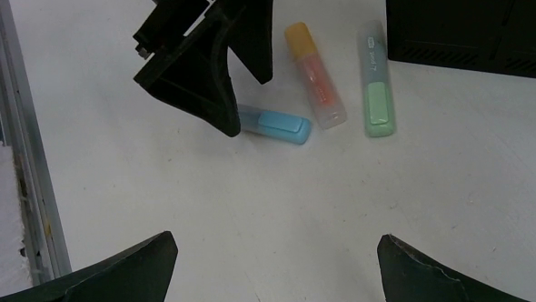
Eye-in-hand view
Suppose the green highlighter near (380, 118) and the blue highlighter near (287, 127) swapped spots. In the image, which side of the green highlighter near (380, 118) would the blue highlighter near (287, 127) then be on: left or right? Answer: Right
To give the blue highlighter near (287, 127) more sideways clearance from the green highlighter near (380, 118), which way should the blue highlighter near (287, 127) be slid in the image, left or right? Answer: Left
